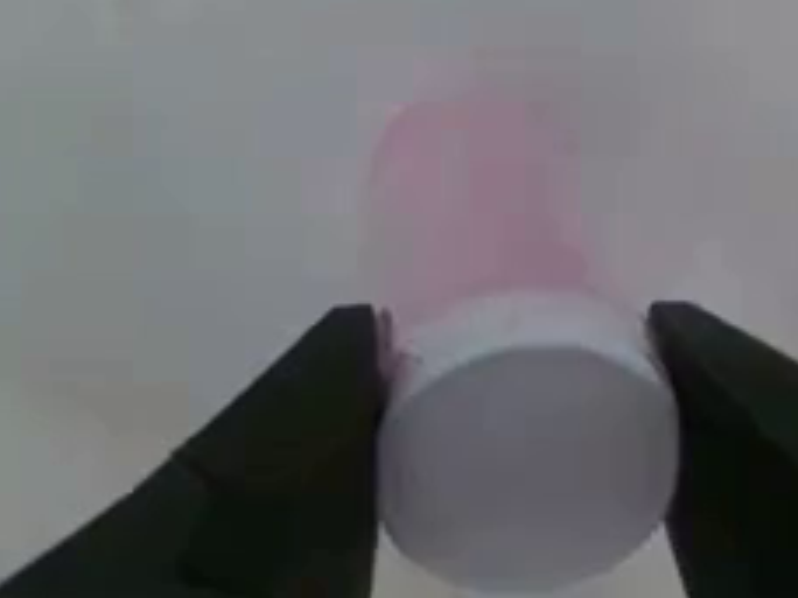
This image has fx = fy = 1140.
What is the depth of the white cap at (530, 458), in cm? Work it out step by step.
Real span ≈ 2.5 cm
Edges: (530, 292), (530, 589)
Span in pixels = 589 - 292 = 297 px
Distance from the camera = focal length * real span / span in pixels = 1140 * 2.5 / 297 = 9.6 cm
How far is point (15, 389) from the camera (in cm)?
16.5
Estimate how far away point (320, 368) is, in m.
0.09
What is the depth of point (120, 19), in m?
0.15
